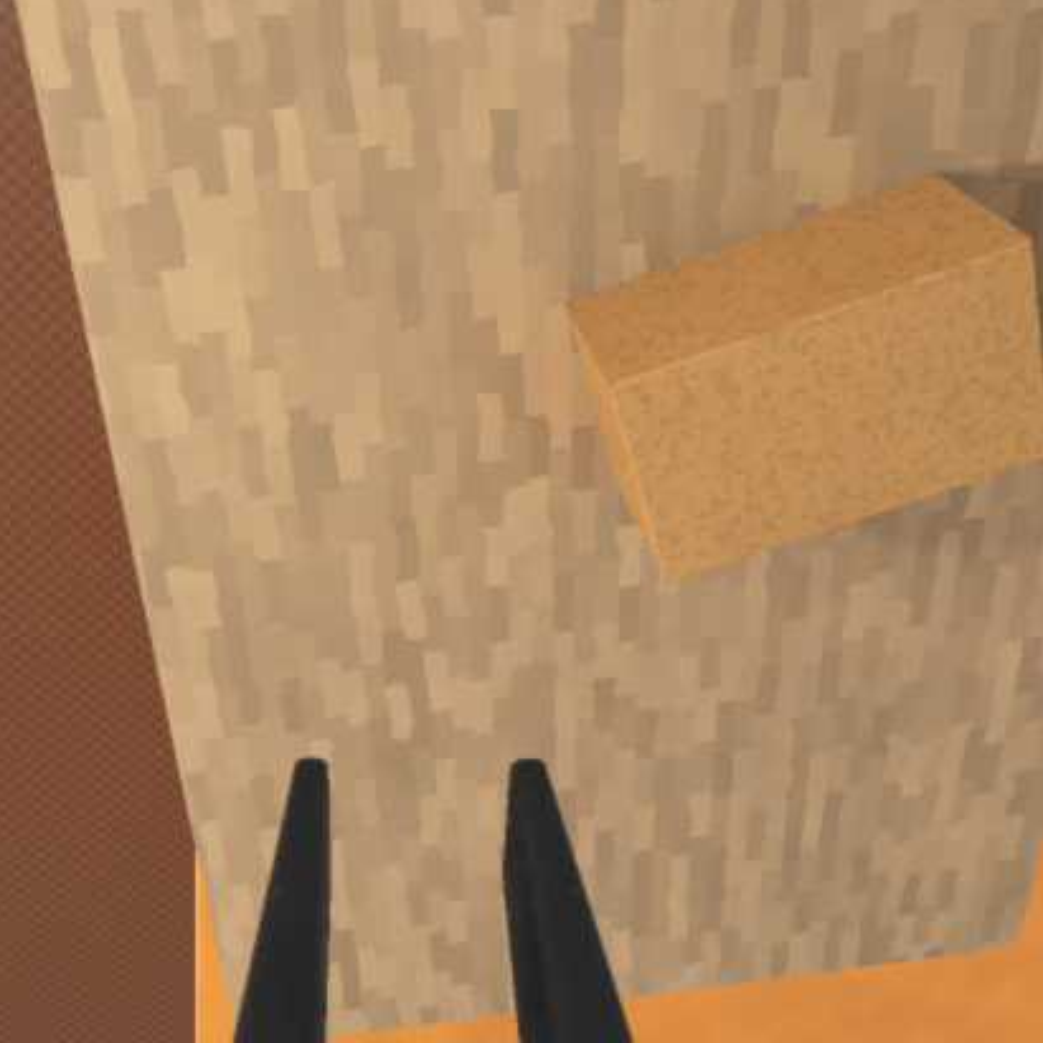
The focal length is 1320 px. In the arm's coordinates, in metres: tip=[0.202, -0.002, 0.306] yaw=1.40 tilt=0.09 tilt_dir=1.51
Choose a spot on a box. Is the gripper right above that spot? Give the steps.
Box: pixel (818, 374)
Spot straight below the gripper: (292, 49)
Error right in the picture ≈ 0.153 m
Error up in the picture ≈ -0.084 m
Picture right, in the arm's axes = (cos(yaw), sin(yaw)) = (cos(1.40), sin(1.40)) = (0.170, 0.985)
Picture up, in the arm's axes = (-sin(yaw), cos(yaw)) = (-0.985, 0.170)
Move = error right · picture right + error up · picture up = 0.153 · (0.170, 0.985) + (-0.084) · (-0.985, 0.170) = (0.109, 0.136) m
Goal = tip + move = (0.202, -0.002) + (0.109, 0.136) = (0.311, 0.134) m
Distance to move = √(0.109² + 0.136²) = 0.174 m
Lined up (within 0.02 m)? 0.174 ≥ 0.02, so no
